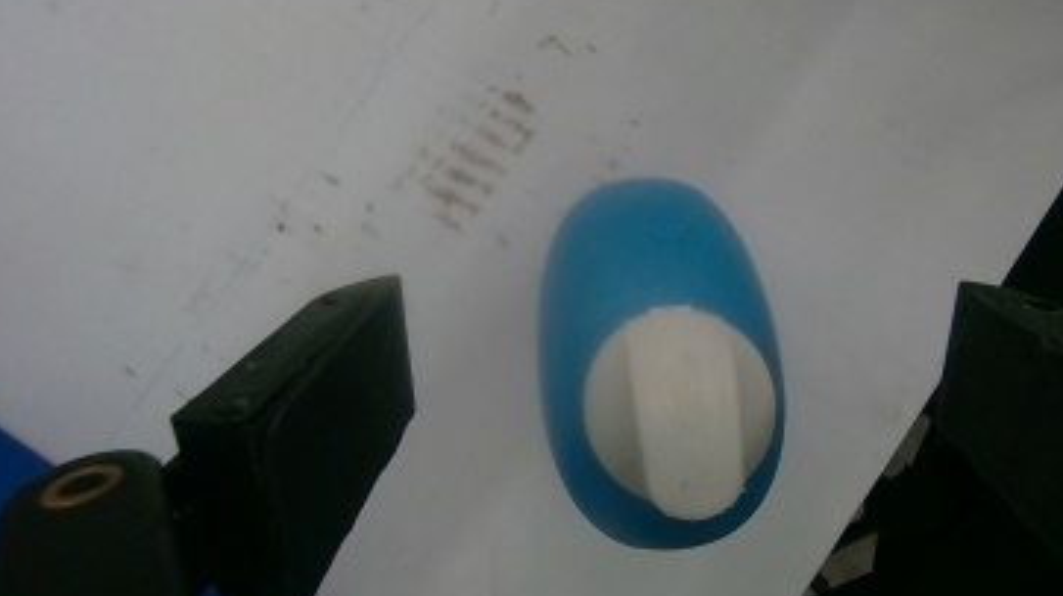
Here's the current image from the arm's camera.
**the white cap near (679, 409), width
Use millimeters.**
Looks like 32 mm.

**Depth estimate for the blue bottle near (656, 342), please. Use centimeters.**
10.6 cm, roughly.

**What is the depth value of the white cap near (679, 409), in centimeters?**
The white cap near (679, 409) sits about 9.9 cm away.

